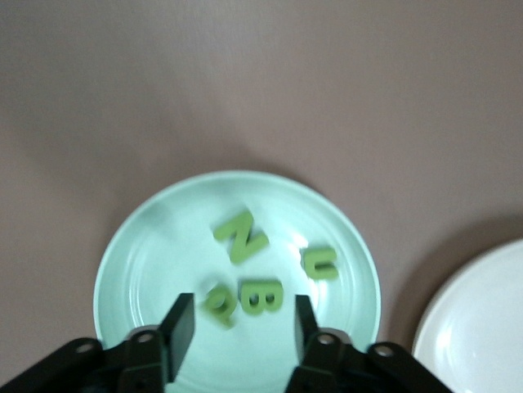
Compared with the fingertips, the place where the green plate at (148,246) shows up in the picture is higher.
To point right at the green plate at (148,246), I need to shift 6.9 cm left and 2.5 cm up.
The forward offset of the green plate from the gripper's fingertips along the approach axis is 5.5 cm.
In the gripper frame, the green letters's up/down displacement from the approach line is 3.0 cm up.
